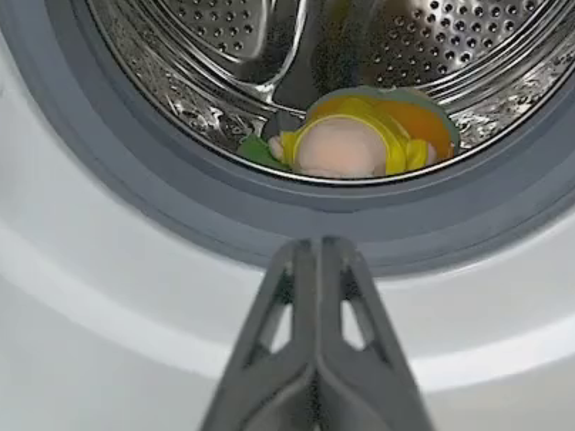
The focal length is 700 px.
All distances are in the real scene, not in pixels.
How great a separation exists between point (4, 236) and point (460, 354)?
0.28m

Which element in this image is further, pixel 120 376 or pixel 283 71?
pixel 283 71

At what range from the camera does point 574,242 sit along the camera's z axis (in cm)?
38.6

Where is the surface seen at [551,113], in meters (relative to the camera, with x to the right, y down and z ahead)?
(0.151, -0.058, 0.391)

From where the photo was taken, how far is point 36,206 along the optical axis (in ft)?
1.35

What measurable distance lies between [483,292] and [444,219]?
53 millimetres

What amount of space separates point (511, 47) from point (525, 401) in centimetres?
37.6

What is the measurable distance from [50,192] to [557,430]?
0.35 m

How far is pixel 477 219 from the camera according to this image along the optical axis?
383 millimetres

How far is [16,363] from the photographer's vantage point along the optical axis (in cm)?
45.9

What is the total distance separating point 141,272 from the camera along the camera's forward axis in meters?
0.43

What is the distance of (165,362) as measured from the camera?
1.463 ft

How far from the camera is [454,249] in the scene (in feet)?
1.30

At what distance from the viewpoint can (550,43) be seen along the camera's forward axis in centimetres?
64.0

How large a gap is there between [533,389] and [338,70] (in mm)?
399

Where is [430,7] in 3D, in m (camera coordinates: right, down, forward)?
(0.141, -0.207, 0.688)

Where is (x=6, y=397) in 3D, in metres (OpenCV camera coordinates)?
(-0.190, 0.124, 0.480)

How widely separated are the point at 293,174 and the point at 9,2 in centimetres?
21.1

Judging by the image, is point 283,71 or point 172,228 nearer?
point 172,228

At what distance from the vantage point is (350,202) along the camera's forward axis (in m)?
0.46
